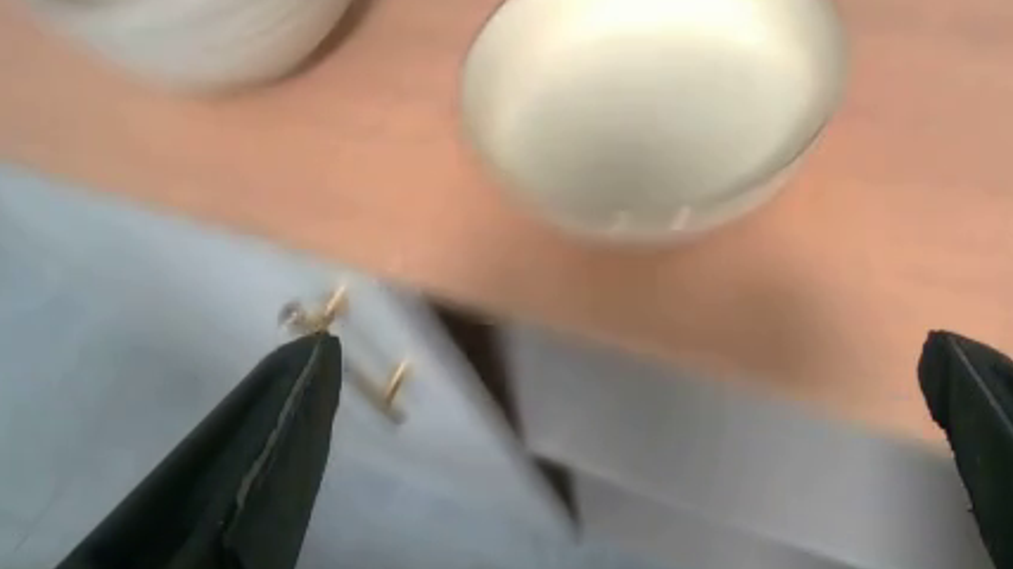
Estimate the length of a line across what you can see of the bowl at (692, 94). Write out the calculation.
Actual span ≈ 13.4 cm
Opposite edges: (463, 94), (841, 94)
Apparent span = 841 - 463 = 378 px
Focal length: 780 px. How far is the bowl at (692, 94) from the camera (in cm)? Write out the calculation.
Depth = focal length × actual span / apparent span = 780 × 13.4 / 378 = 27.7 cm
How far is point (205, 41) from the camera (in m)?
0.279
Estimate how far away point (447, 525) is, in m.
1.056
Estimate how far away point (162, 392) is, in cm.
82.8
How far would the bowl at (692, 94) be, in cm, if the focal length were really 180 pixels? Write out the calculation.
Depth = focal length × actual span / apparent span = 180 × 13.4 / 378 = 6.4 cm
